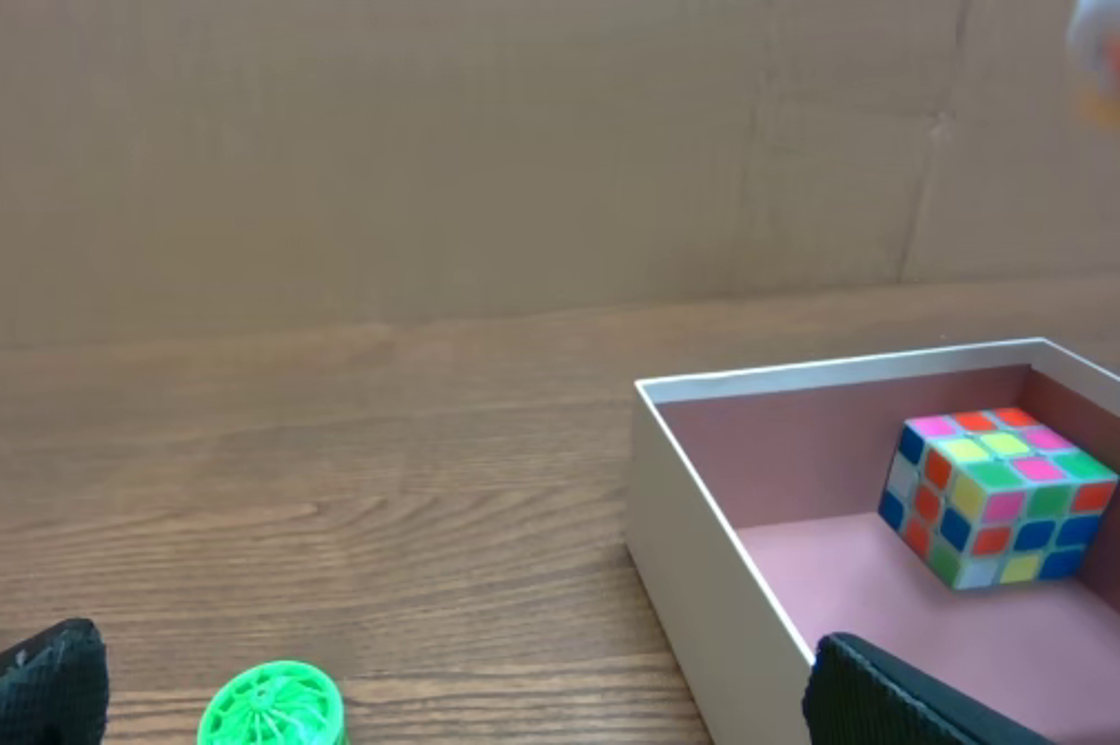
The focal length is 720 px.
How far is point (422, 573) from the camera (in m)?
0.34
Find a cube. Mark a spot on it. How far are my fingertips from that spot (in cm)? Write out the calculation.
Where the fingertips would meet: pixel (454, 656), depth ≈ 9.5 cm
Cube: pixel (999, 491), depth ≈ 28.5 cm
Ahead = object depth - fingertip depth = 28.5 - 9.5 = 19.0 cm
Right of the fingertips ≈ 21.6 cm
Down from the fingertips ≈ 0.2 cm
Total distance = √(ahead² + right² + down²) = √(19.0² + 21.6² + 0.2²) = 28.8 cm
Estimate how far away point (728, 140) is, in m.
0.54
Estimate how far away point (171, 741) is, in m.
0.27
